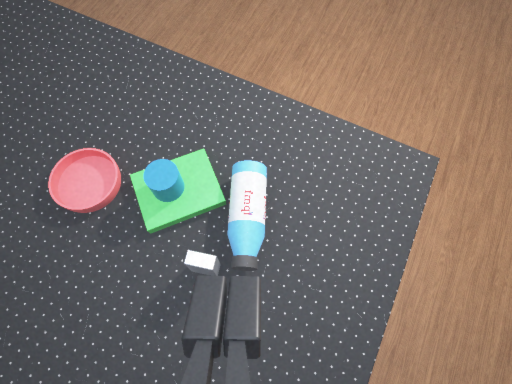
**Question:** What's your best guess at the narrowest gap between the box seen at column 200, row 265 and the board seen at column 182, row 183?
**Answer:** 2.1 inches

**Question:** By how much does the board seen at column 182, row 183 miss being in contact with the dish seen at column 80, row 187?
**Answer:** 0.6 inches

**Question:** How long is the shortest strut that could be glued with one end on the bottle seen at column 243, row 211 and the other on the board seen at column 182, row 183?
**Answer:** 0.3 inches

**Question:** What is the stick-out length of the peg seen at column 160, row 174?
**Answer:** 1.5 inches

